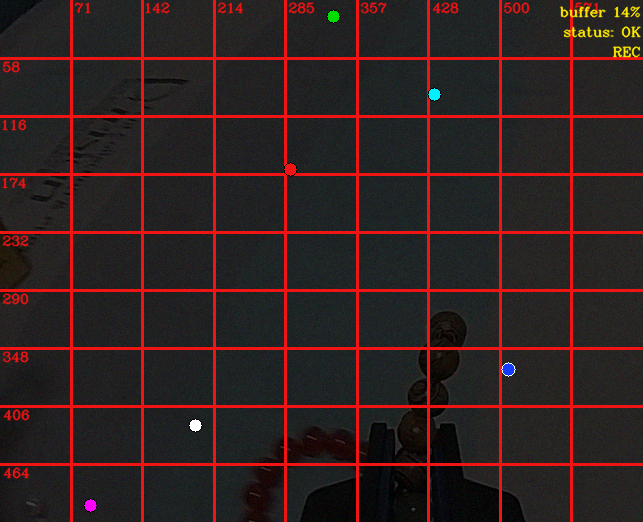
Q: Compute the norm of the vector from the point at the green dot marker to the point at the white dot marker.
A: roughly 487 mm
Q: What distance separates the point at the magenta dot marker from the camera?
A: roughly 257 mm
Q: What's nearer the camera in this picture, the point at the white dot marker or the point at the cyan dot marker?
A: the point at the white dot marker
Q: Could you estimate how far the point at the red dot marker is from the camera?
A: roughly 416 mm
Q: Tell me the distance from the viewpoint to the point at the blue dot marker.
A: roughly 271 mm
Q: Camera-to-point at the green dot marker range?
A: roughly 602 mm
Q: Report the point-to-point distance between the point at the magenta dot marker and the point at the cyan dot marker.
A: roughly 400 mm
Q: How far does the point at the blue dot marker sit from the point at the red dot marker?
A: roughly 223 mm
